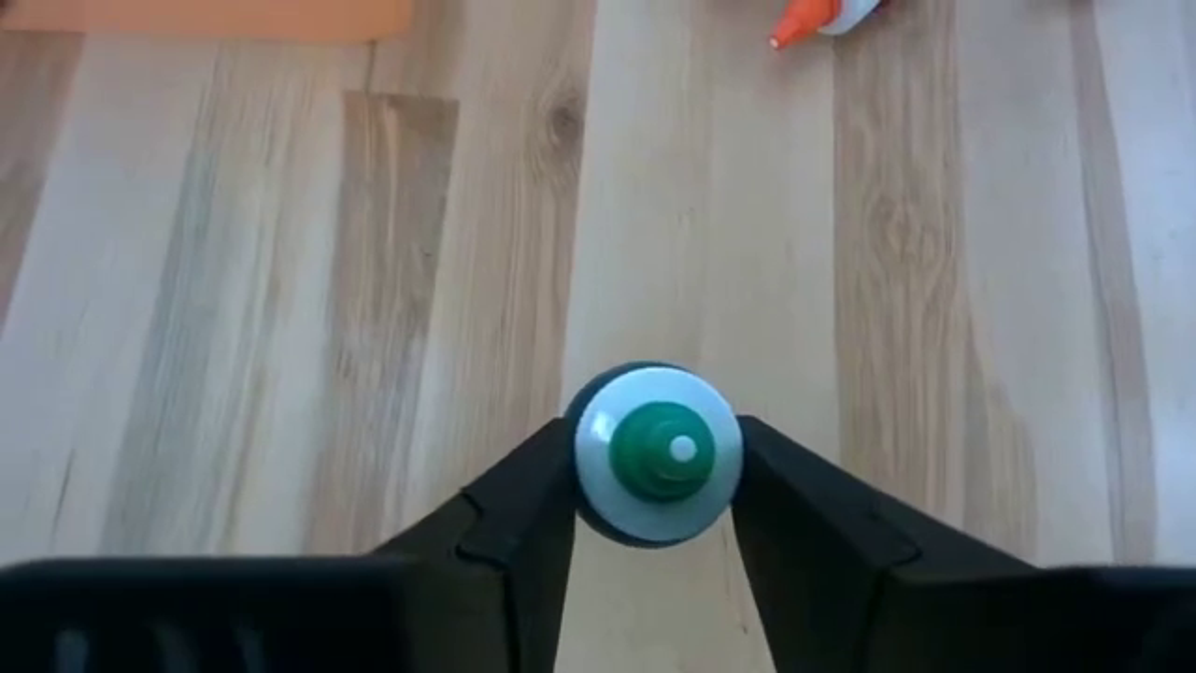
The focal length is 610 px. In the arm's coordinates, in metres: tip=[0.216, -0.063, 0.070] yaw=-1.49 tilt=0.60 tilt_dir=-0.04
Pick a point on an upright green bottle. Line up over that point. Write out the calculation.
Upright green bottle: pixel (656, 455)
Where the gripper would land: (658, 448)
Gap right in the picture ≈ -0.003 m
Gap up in the picture ≈ -0.003 m
Picture right, in the arm's axes = (cos(yaw), sin(yaw)) = (cos(-1.49), sin(-1.49)) = (0.081, -0.997)
Picture up, in the arm's axes = (-sin(yaw), cos(yaw)) = (0.997, 0.081)
Move = gap right * picture right + gap up * picture up = -0.003 * (0.081, -0.997) + (-0.003) * (0.997, 0.081) = (-0.003, 0.003) m
Target = tip + move = (0.216, -0.063) + (-0.003, 0.003) = (0.213, -0.060) m
Length of the move = sqrt((-0.003)^2 + 0.003^2) = 0.004 m
Lined up to begin with (within 0.02 m)? 0.004 < 0.02, so yes
